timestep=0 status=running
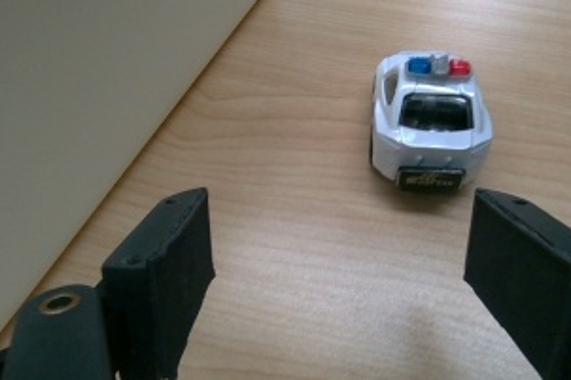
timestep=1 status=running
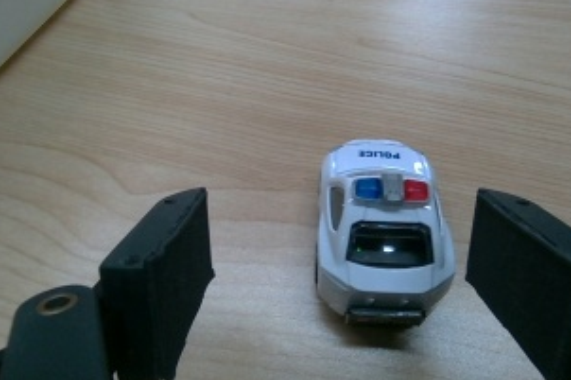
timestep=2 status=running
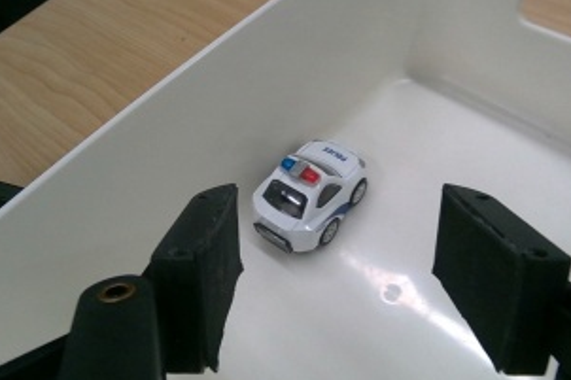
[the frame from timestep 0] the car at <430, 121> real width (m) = 0.04
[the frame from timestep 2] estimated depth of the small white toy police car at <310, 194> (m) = 0.19
